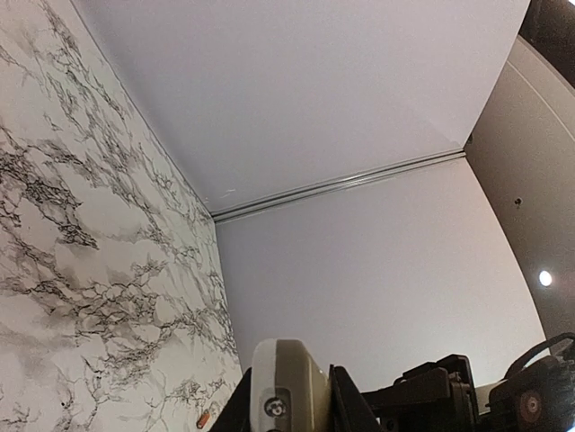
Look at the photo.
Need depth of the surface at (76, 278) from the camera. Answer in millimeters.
The camera's distance to the surface at (76, 278) comes out to 254 mm.
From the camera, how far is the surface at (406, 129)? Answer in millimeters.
From where the picture was taken, the surface at (406, 129) is about 851 mm away.
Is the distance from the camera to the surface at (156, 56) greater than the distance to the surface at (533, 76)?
No
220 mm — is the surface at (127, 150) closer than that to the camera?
No
